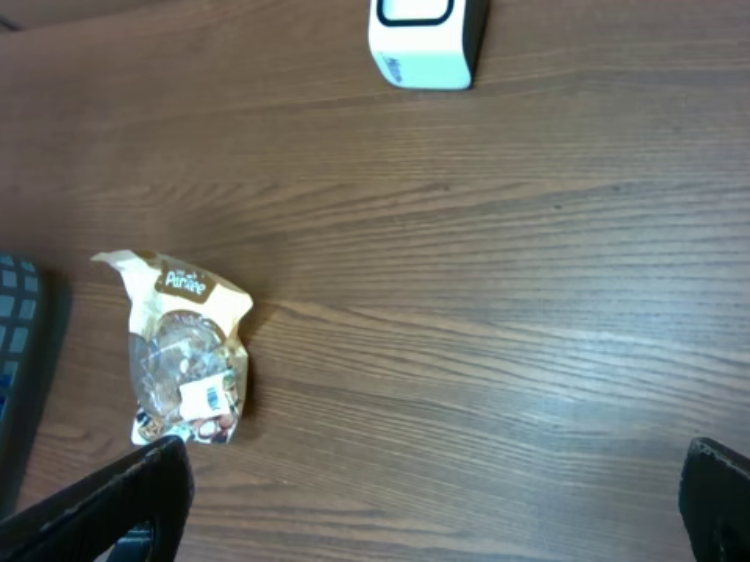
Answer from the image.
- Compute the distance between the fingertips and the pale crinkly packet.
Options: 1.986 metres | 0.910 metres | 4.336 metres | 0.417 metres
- 0.417 metres
